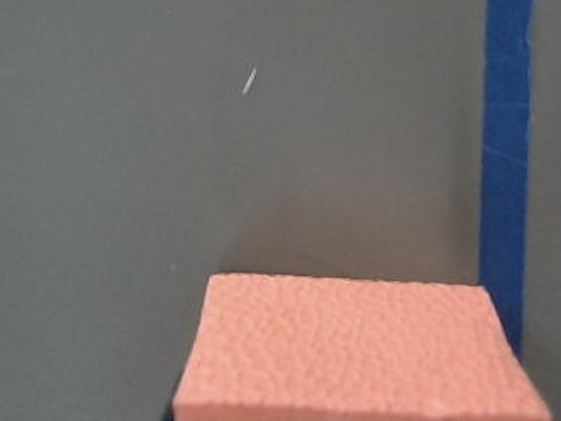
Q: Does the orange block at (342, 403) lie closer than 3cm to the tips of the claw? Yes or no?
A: no
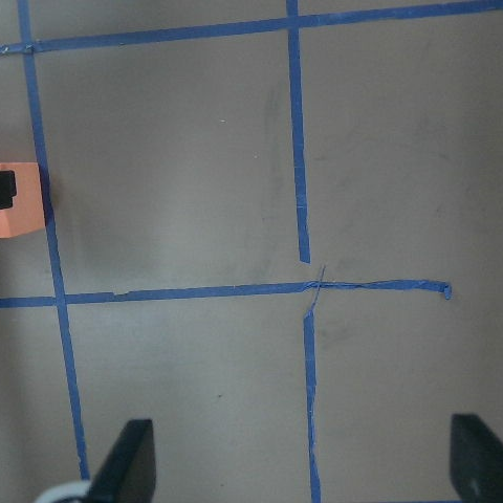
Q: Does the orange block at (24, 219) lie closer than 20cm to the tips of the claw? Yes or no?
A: no
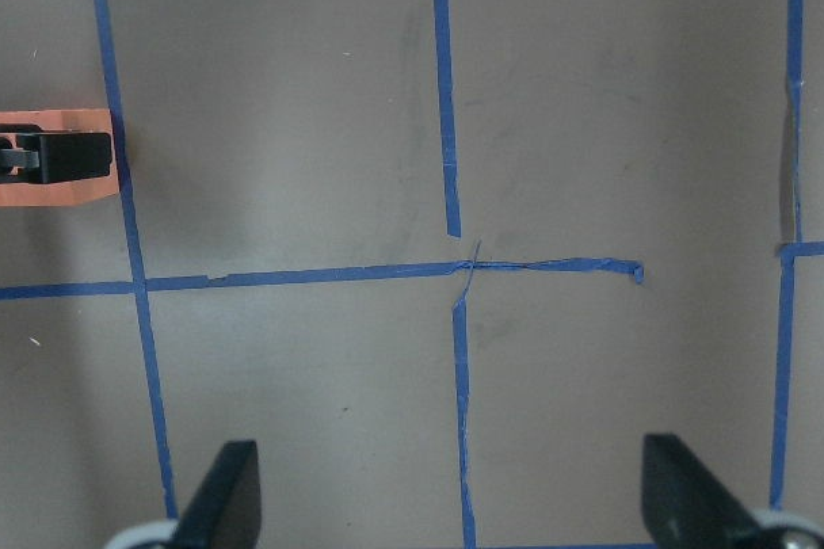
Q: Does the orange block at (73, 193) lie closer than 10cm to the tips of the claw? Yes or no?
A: no
